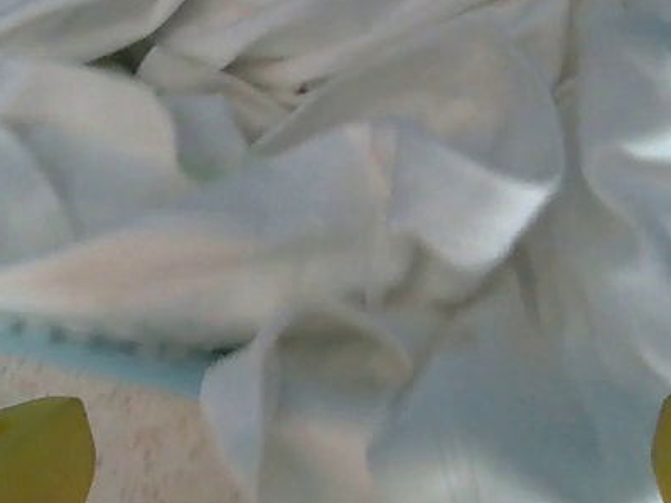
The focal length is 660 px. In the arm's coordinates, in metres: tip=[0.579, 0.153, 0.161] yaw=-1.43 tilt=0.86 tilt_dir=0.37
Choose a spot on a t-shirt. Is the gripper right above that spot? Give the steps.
T-shirt: at (326, 144)
Spot straight below the gripper: (429, 432)
Gap right in the image ≈ -0.022 m
Gap up in the image ≈ 0.067 m
Image right, in the arm's axes = (cos(yaw), sin(yaw)) = (cos(-1.43), sin(-1.43)) = (0.140, -0.990)
Image up, in the arm's axes = (-sin(yaw), cos(yaw)) = (0.990, 0.140)
Move = gap right × image right + gap up × image up = -0.022 × (0.140, -0.990) + 0.067 × (0.990, 0.140) = (0.063, 0.031) m
Target = tip + move = (0.579, 0.153) + (0.063, 0.031) = (0.642, 0.184) m
Distance to move = √(0.063² + 0.031²) = 0.070 m
Lined up (within 0.02 m)? 0.070 ≥ 0.02, so no
